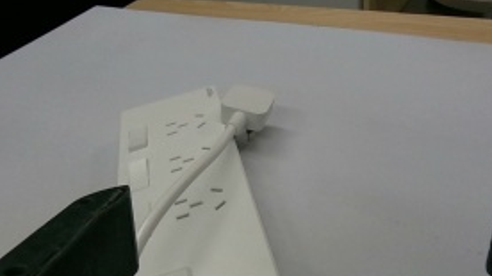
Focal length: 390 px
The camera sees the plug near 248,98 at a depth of 29.0 centimetres.
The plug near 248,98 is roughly 3.3 centimetres across.
